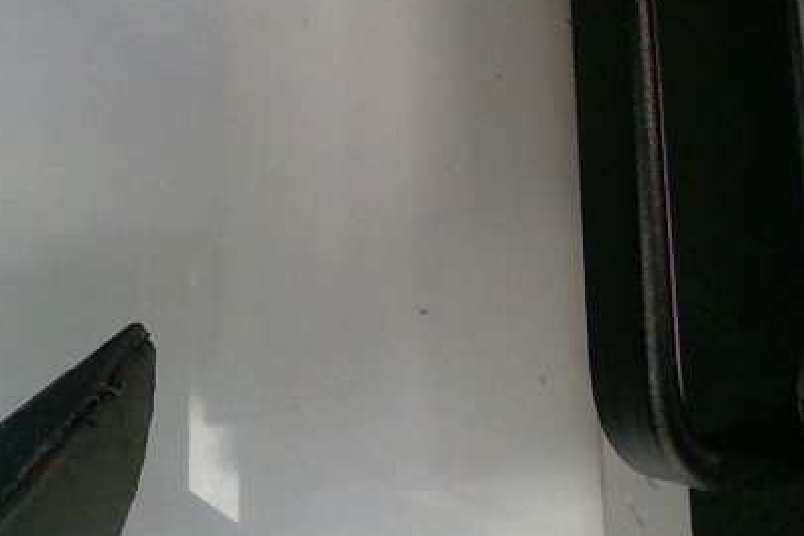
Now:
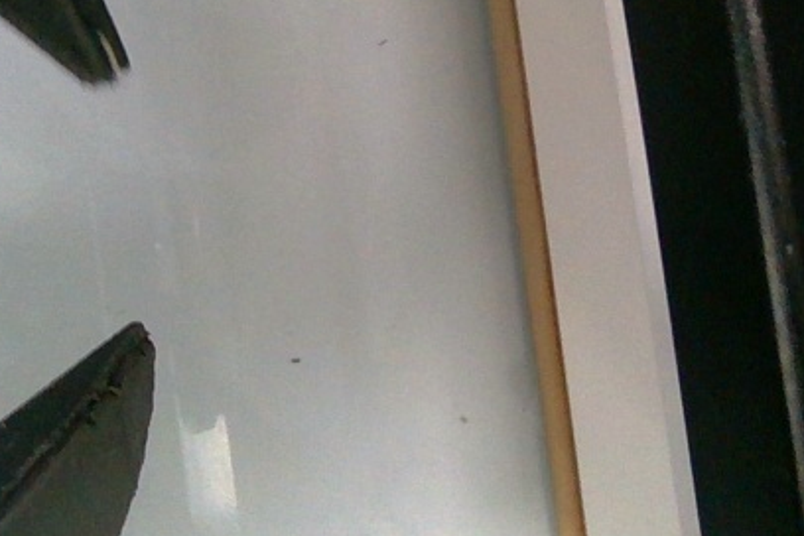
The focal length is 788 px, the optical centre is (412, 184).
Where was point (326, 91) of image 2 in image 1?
[469, 125]
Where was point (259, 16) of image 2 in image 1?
[428, 64]
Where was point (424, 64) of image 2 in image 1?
[541, 113]
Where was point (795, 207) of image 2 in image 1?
moved
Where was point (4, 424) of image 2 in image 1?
on the gripper
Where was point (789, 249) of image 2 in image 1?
moved
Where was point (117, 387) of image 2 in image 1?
on the gripper
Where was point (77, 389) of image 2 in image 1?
on the gripper
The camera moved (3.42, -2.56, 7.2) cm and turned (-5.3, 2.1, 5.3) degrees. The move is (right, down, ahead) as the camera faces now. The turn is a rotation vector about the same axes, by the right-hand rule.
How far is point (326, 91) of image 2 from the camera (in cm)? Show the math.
In image 1: (469, 125)
Lens distortion: small
Corrected for the turn = (469, 125) rotated by (5.3, -2.1, -5.3) degrees = (431, 48)
Disparity in x = 431 - 326 = 105 px
Pixels from centre = 431 - 412 = 19 px
Depth = (focal length · move right - pixels from centre · move ahead) / disparity = (788 · 3.42 - 19 · 7.2) / 105 = (2694.96 - 136.8) / 105 = 2558.16 / 105 = 24.4 cm
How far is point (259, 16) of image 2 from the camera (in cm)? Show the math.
In image 1: (428, 64)
Lens distortion: small
Corrected for the turn = (428, 64) rotated by (5.3, -2.1, -5.3) degrees = (384, -11)
Disparity in x = 384 - 259 = 125 px
Pixels from centre = 384 - 412 = -28 px
Depth = (focal length · move right - pixels from centre · move ahead) / disparity = (788 · 3.42 - (-28) · 7.2) / 125 = (2694.96 - (-201.6)) / 125 = 2896.56 / 125 = 23.2 cm
